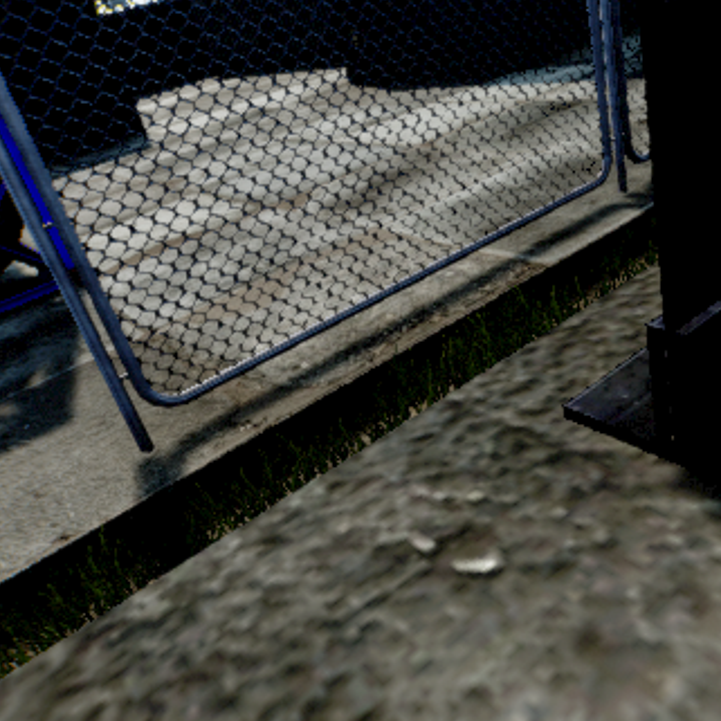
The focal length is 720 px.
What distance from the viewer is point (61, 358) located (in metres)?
5.21

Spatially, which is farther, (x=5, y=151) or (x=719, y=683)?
(x=5, y=151)

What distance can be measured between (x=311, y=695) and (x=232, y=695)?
0.61ft

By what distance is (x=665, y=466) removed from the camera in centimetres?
183

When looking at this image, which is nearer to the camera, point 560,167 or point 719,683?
point 719,683

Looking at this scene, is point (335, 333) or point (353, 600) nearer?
point (353, 600)

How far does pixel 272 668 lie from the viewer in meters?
1.64

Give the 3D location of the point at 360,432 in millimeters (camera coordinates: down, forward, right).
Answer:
(363, 3657, 16)

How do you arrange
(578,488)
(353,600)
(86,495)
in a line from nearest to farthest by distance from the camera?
1. (353,600)
2. (578,488)
3. (86,495)

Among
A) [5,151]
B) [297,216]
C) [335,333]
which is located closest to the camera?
[5,151]

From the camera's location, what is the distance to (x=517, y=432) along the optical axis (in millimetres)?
2141

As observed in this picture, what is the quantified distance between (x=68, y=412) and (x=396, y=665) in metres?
3.36

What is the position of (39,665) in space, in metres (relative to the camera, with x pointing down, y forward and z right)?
(0.76, 1.86, -0.78)

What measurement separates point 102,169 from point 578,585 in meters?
13.1

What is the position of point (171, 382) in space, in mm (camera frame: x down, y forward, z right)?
(131, 4351, -1093)

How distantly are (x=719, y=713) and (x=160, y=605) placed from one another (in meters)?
1.34

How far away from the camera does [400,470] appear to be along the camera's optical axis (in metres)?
2.14

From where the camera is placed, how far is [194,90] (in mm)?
24121

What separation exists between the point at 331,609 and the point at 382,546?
0.72 ft

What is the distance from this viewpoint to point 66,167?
1456cm

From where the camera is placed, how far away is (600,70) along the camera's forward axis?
4.72 metres

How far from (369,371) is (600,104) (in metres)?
2.63

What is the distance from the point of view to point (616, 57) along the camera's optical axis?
4796mm
